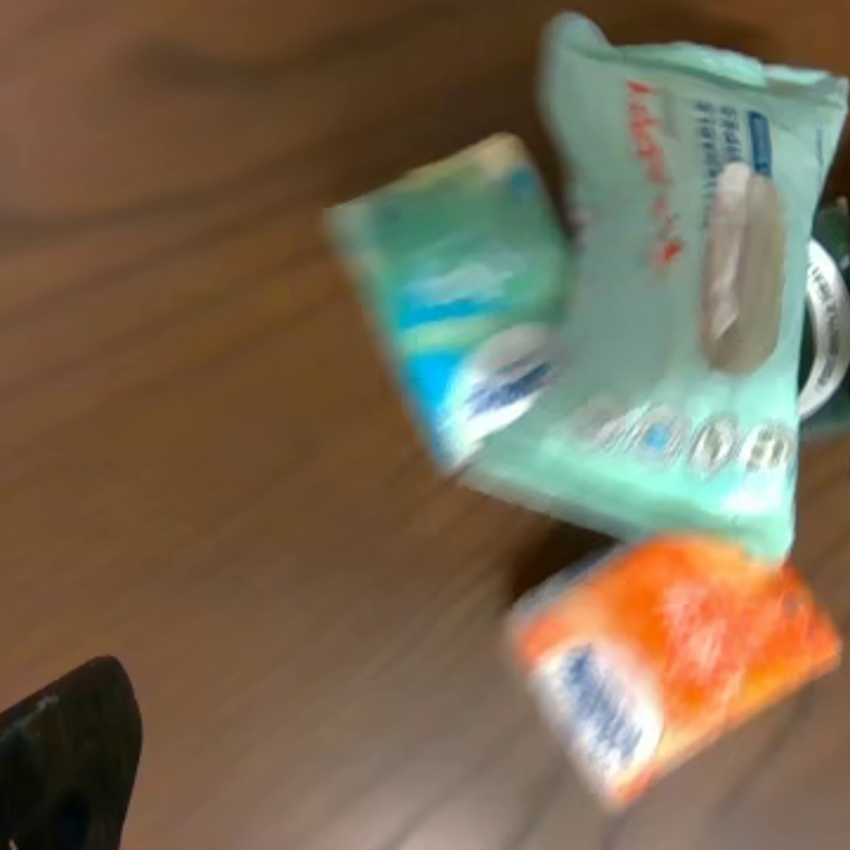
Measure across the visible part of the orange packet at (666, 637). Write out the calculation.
Real span: about 5.3 cm
Opposite edges: (611, 553), (727, 729)
Span in pixels = sqrt((727 - 611)^2 + (729 - 553)^2) = 211 px
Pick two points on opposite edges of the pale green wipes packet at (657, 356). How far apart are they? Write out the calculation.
Real span: about 11.5 cm
Opposite edges: (626, 535), (711, 49)
Span in pixels = sqrt((711 - 626)^2 + (535 - 49)^2) = 493 px
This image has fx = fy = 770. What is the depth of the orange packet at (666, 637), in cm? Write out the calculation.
Depth = focal length * real span / span in pixels = 770 * 5.3 / 211 = 19.3 cm
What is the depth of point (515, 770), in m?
0.221
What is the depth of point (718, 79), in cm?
17.3
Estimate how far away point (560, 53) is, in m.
0.167
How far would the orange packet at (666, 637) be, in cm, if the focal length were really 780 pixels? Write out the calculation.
Depth = focal length * real span / span in pixels = 780 * 5.3 / 211 = 19.6 cm
